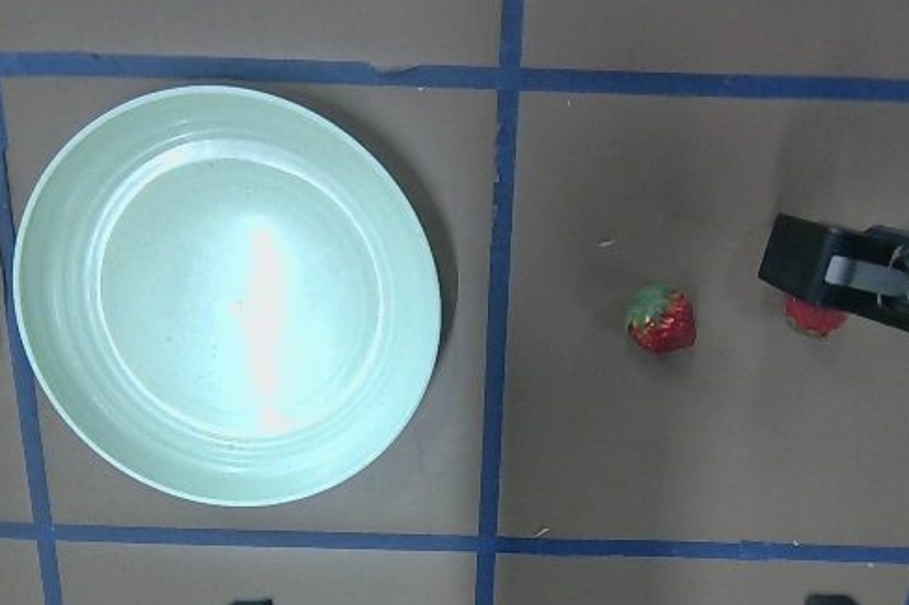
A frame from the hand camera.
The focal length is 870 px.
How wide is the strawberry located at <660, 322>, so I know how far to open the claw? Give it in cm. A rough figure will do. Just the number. 3
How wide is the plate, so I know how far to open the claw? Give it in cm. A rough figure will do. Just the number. 20
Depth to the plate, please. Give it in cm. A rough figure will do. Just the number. 42
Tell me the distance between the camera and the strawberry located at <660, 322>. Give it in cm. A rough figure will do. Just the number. 41
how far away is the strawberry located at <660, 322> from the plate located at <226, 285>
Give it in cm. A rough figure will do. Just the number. 21
